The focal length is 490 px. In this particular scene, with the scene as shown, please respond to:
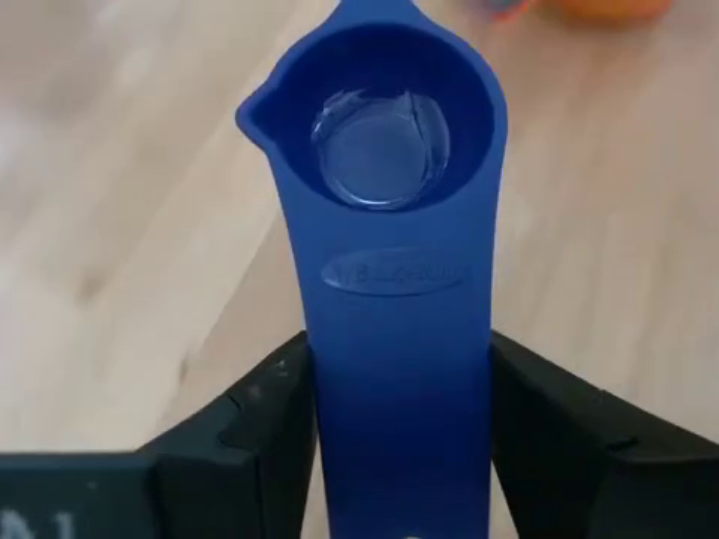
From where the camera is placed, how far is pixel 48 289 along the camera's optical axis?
0.610ft

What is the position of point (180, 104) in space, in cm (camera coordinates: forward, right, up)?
(22.5, -8.4, 7.7)

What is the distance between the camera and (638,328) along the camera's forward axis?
182 mm

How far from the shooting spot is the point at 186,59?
23.7 centimetres

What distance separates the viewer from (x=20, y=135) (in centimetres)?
21.6

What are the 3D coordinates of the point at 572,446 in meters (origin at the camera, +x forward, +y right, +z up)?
(0.066, 0.029, -0.024)

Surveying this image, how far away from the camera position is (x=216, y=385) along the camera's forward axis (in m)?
0.17

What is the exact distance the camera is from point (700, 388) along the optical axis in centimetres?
17.3

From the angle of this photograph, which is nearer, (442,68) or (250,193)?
(442,68)

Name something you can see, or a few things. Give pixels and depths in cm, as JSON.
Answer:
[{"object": "dark blue measuring cup", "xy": [384, 178], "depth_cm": 9.7}]

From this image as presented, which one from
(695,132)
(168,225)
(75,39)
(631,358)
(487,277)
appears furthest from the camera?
(75,39)

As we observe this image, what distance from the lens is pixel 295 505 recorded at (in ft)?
0.26

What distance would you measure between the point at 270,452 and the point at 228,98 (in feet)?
0.66

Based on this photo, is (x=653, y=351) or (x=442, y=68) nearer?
(x=442, y=68)

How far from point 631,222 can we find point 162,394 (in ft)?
0.64

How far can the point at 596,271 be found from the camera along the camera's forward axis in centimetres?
19.1
